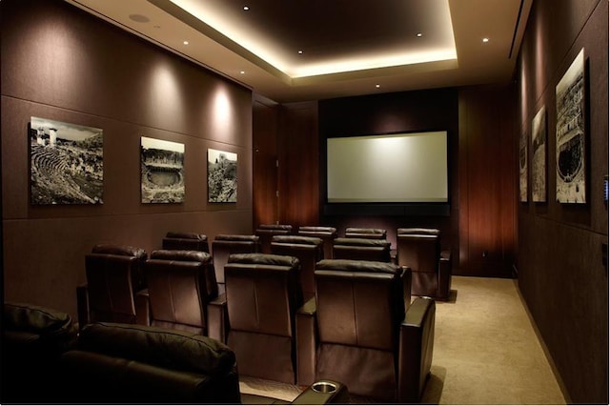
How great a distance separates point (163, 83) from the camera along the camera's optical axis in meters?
5.57

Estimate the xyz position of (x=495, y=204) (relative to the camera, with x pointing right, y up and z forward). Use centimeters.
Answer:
(345, -3, 737)

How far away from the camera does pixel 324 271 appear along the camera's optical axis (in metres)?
2.51

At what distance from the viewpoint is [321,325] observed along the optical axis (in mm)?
2543

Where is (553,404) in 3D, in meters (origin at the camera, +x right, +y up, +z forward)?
(1.63, -1.32, 2.66)

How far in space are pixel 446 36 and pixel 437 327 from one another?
167 inches

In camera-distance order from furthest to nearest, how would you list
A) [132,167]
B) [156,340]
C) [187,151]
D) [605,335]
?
[187,151] > [132,167] > [605,335] > [156,340]

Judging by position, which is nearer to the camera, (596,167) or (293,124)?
(596,167)

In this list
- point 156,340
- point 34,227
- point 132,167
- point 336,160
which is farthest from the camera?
point 336,160

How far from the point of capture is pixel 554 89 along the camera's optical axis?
10.2ft

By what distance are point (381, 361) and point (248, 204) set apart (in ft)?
17.9

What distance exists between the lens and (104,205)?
15.1 feet

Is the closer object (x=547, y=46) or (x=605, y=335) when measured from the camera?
(x=605, y=335)

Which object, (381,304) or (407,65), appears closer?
(381,304)

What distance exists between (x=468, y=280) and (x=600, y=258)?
17.3 ft

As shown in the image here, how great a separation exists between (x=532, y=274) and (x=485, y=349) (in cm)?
139

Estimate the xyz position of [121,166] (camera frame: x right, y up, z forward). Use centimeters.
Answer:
(-219, 44, 484)

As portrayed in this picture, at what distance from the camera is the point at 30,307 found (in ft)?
4.42

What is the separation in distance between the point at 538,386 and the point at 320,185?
617 cm

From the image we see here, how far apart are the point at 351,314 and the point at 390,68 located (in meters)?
5.52

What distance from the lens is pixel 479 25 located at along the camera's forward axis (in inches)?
192

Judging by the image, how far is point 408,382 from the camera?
7.62 feet

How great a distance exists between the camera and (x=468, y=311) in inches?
192
